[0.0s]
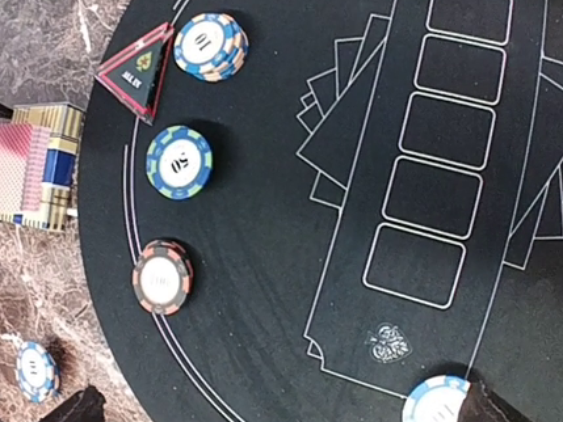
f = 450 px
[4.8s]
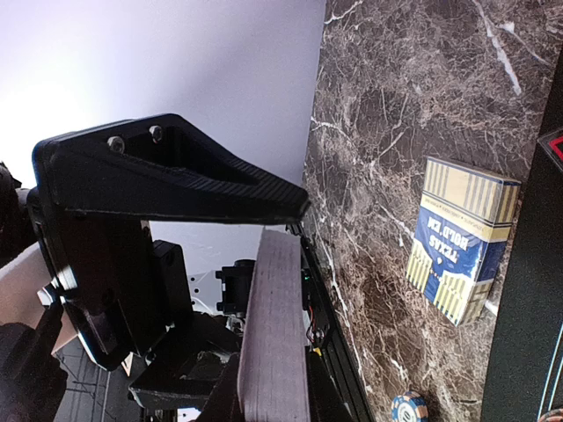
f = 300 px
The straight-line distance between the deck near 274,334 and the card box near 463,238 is five inches.
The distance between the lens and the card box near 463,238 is six inches.
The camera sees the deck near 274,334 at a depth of three inches.
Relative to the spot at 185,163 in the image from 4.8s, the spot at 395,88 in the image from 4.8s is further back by five inches.
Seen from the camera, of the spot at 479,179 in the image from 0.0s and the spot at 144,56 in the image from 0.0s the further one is the spot at 144,56 in the image from 0.0s.
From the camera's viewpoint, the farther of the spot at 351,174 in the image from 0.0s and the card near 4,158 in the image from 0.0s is the card near 4,158 in the image from 0.0s.
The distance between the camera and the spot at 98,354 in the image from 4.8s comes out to four inches.
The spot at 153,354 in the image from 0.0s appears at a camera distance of ten inches.
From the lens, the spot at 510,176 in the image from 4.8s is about five inches away.
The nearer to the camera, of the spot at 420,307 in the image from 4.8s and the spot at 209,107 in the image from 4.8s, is the spot at 420,307 in the image from 4.8s.
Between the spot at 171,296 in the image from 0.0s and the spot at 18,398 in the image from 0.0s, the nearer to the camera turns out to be the spot at 171,296 in the image from 0.0s.
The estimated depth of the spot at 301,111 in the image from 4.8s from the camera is twenty inches.
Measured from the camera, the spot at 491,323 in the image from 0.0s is eight inches away.
